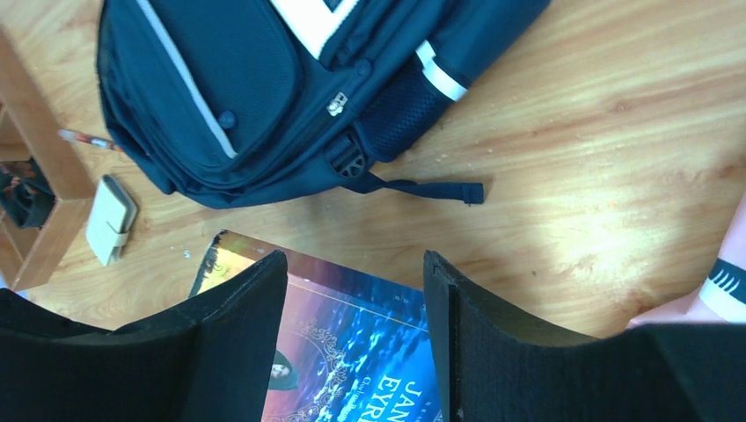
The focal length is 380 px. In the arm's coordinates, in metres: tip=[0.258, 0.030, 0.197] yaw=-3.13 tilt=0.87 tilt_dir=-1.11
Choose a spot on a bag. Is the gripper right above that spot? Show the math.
Bag: at (267, 94)
Where the gripper would land: (463, 212)
Offset right in the picture ~ -0.145 m
Offset up in the picture ~ 0.095 m
Picture right, in the arm's axes = (cos(yaw), sin(yaw)) = (cos(-3.13), sin(-3.13)) = (-1.000, -0.012)
Picture up, in the arm's axes = (-sin(yaw), cos(yaw)) = (0.012, -1.000)
Move = offset right * picture right + offset up * picture up = -0.145 * (-1.000, -0.012) + 0.095 * (0.012, -1.000) = (0.146, -0.093) m
Goal = tip + move = (0.258, 0.030) + (0.146, -0.093) = (0.404, -0.063) m
Length of the move = sqrt(0.146**2 + (-0.093)**2) = 0.173 m
Lined up (within 0.02 m)? 0.173 >= 0.02, so no
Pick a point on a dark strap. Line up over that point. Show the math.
Dark strap: at (467, 192)
Where the gripper would land: (463, 212)
Offset right in the picture ~ 0.004 m
Offset up in the picture ~ 0.017 m
Picture right, in the arm's axes = (cos(yaw), sin(yaw)) = (cos(-3.13), sin(-3.13)) = (-1.000, -0.012)
Picture up, in the arm's axes = (-sin(yaw), cos(yaw)) = (0.012, -1.000)
Move = offset right * picture right + offset up * picture up = 0.004 * (-1.000, -0.012) + 0.017 * (0.012, -1.000) = (-0.004, -0.017) m
Goal = tip + move = (0.258, 0.030) + (-0.004, -0.017) = (0.254, 0.013) m
Length of the move = sqrt((-0.004)**2 + (-0.017)**2) = 0.017 m
Lined up to begin with (within 0.02 m)? 0.017 < 0.02, so yes
